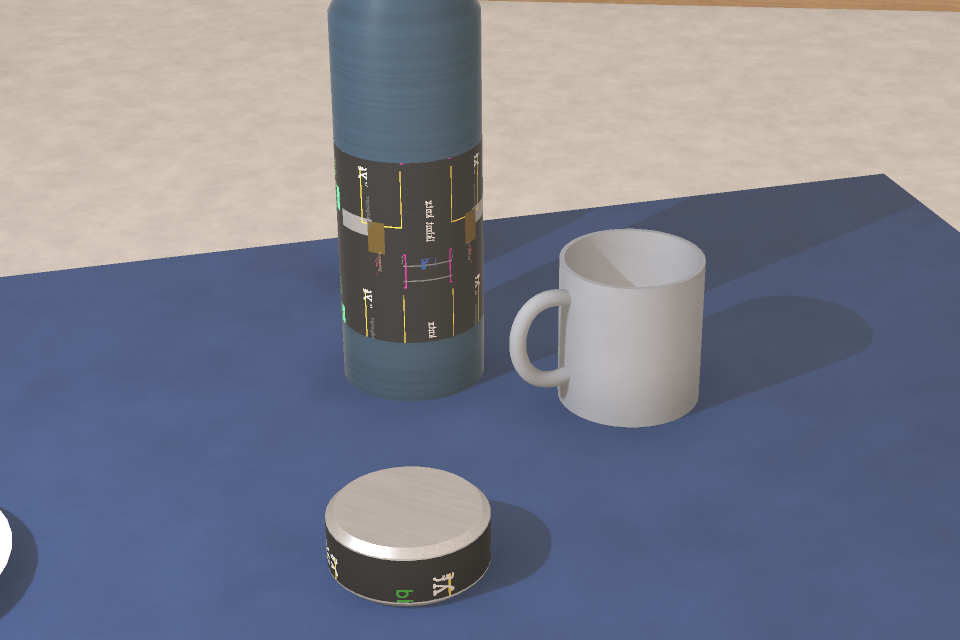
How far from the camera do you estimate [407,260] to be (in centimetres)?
103.1

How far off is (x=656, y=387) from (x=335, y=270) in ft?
0.994

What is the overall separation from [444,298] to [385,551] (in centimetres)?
22.0

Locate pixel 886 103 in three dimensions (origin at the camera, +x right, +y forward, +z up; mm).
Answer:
(793, 3444, 423)

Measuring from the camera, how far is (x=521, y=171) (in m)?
3.141

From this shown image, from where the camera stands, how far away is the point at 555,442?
3.373ft

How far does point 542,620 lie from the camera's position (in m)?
0.874

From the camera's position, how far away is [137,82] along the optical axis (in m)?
3.595

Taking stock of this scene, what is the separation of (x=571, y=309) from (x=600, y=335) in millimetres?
24

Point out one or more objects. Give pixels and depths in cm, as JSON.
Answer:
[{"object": "mug", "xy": [621, 329], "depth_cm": 101.5}]

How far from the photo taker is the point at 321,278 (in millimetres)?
1232

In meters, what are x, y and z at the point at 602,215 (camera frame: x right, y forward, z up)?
(0.092, 1.327, 0.079)

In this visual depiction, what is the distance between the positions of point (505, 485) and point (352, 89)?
0.784 ft

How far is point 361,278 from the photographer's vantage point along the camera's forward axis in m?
1.048

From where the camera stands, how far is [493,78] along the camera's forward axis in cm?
359.8

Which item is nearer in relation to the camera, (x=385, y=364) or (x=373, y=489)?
(x=373, y=489)

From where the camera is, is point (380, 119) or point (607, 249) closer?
point (380, 119)

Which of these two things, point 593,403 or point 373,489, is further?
point 593,403
